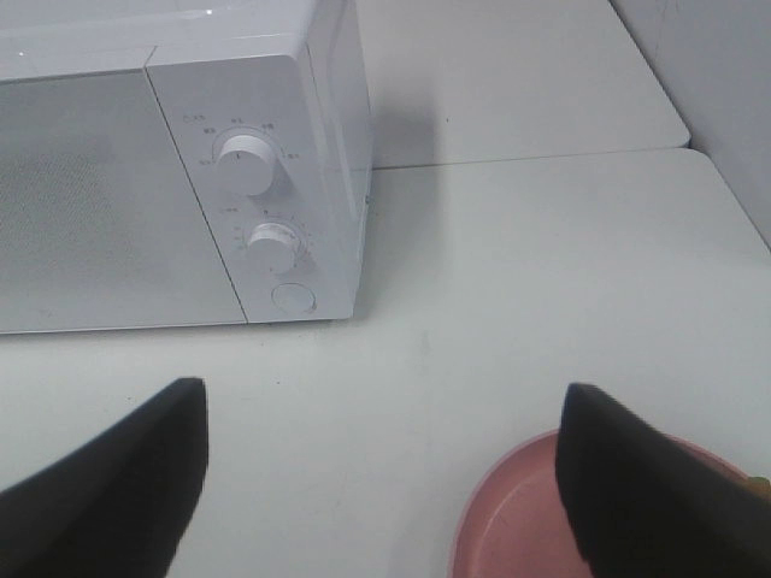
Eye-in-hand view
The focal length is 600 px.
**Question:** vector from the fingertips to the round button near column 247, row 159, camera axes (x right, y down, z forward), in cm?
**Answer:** (-8.8, -9.9, 25.8)

